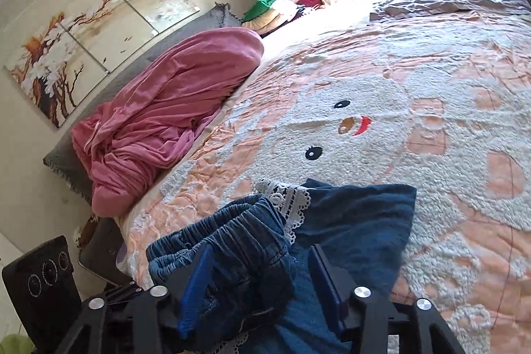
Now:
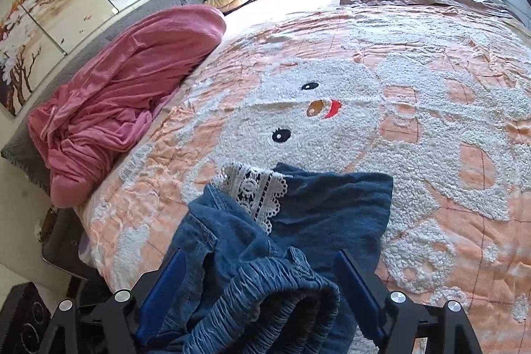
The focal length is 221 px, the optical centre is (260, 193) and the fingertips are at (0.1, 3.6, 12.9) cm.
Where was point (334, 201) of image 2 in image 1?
[356, 213]
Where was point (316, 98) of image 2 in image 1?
[347, 115]
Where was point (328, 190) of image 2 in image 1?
[350, 202]
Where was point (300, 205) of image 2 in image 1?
[323, 217]
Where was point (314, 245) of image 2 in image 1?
[334, 257]
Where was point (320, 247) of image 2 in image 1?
[340, 259]
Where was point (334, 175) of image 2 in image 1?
[357, 188]
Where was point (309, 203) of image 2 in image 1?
[332, 216]
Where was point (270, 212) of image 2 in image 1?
[295, 224]
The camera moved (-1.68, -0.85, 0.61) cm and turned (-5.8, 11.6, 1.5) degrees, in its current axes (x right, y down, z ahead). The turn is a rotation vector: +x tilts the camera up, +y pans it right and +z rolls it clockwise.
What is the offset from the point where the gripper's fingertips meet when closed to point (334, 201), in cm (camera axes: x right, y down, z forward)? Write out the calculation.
In image 1: (356, 213)
Lens distortion: too large to triangulate
Depth ≈ 16.8 cm
Right of the camera ≈ 5.9 cm
Down from the camera ≈ 0.6 cm
Offset = (right, down, depth) − fingertips = (5.9, 0.6, 16.8) − (0.1, 3.6, 12.9) = (5.8, -3.0, 3.9) cm
Between the fingers? no
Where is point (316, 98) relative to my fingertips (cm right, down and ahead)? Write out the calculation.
In image 1: (347, 115)
Lens distortion: too large to triangulate
Depth ≈ 29.3 cm
Right of the camera ≈ 8.1 cm
Down from the camera ≈ -13.9 cm
Offset = (right, down, depth) − fingertips = (8.1, -13.9, 29.3) − (0.1, 3.6, 12.9) = (8.0, -17.5, 16.4) cm
Between the fingers? no
